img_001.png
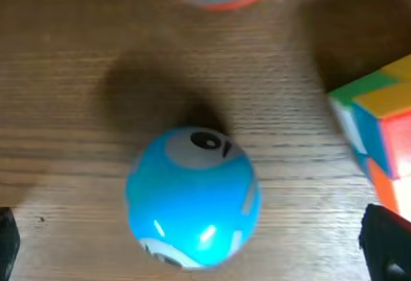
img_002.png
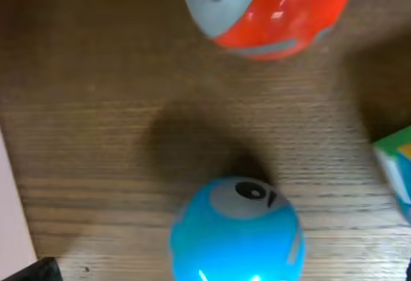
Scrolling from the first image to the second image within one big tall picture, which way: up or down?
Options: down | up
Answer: up
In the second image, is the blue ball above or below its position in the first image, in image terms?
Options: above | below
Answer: below
